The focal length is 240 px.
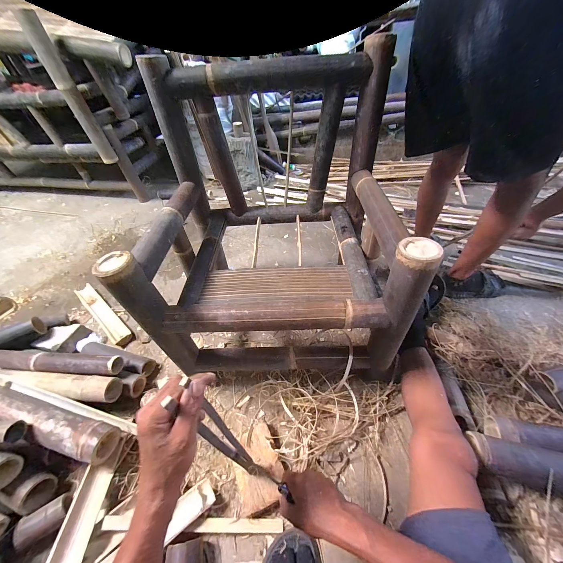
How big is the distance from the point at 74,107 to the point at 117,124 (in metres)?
0.229

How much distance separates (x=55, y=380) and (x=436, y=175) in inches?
53.29

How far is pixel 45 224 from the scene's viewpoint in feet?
5.207

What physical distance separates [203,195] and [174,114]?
240 millimetres

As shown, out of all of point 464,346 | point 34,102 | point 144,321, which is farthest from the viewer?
point 34,102

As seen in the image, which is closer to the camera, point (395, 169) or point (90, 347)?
point (90, 347)

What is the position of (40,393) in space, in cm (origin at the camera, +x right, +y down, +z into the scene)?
(-66.5, 30.9, 65.5)

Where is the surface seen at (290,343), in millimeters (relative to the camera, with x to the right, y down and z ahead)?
(31, 222, 855)

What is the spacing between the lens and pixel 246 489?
55.9 centimetres

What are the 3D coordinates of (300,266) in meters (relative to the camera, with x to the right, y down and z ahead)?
(0.054, -0.041, 0.667)

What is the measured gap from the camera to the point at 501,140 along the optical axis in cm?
56.2

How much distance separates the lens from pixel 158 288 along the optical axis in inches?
42.96

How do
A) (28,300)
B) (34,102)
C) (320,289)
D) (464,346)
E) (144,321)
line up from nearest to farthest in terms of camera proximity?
(144,321) → (320,289) → (464,346) → (28,300) → (34,102)

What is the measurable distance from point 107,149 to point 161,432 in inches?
69.77

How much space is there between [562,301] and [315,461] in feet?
3.403

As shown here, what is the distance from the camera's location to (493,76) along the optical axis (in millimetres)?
476

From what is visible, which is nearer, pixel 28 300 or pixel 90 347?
pixel 90 347

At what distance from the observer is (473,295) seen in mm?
922

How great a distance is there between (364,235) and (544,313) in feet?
2.413

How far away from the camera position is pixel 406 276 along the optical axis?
43.4 centimetres

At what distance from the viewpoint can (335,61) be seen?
1.886 ft

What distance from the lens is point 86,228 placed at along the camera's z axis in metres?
1.514

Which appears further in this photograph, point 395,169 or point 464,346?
point 395,169
